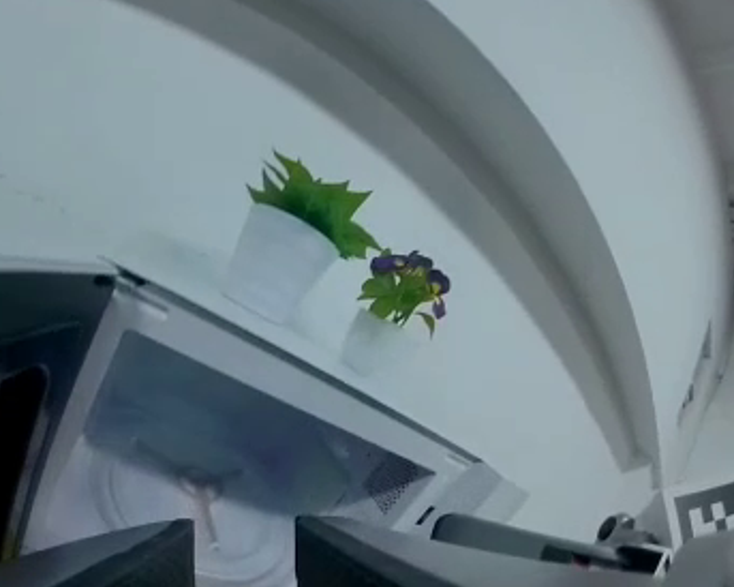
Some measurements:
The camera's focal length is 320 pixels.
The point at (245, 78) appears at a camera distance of 449 millimeters.
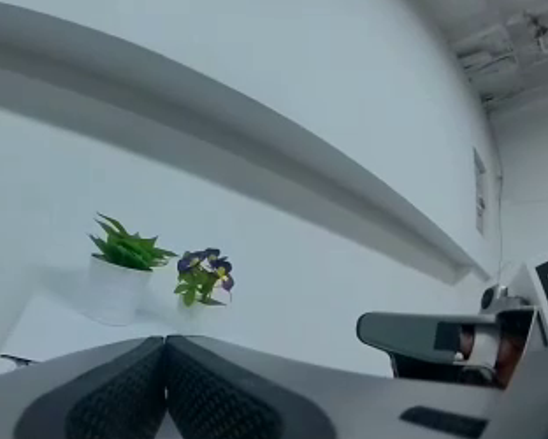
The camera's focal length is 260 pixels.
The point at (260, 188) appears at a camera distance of 750 millimeters.
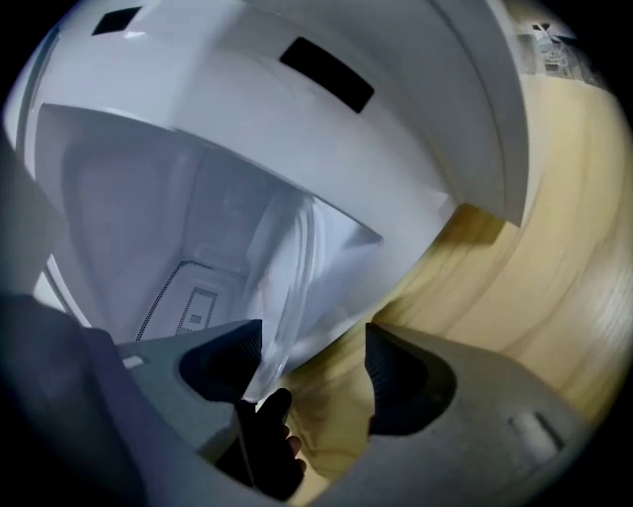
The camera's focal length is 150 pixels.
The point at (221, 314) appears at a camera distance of 265 millimeters.
